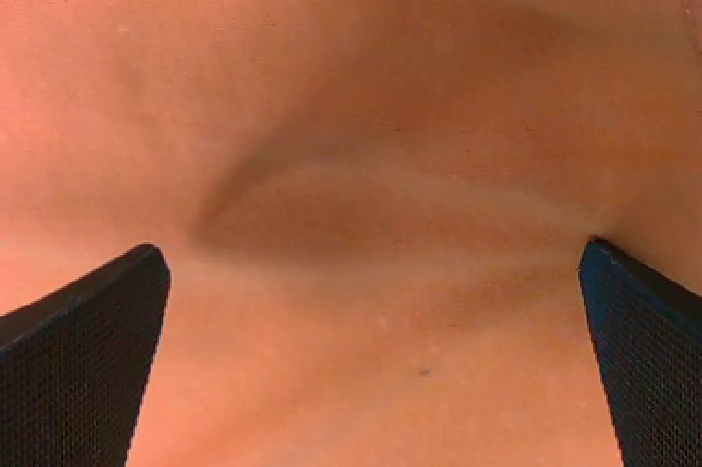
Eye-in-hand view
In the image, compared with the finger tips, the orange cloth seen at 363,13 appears higher.
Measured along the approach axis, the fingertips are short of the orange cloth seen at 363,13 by 1 inch.
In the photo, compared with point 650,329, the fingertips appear higher.
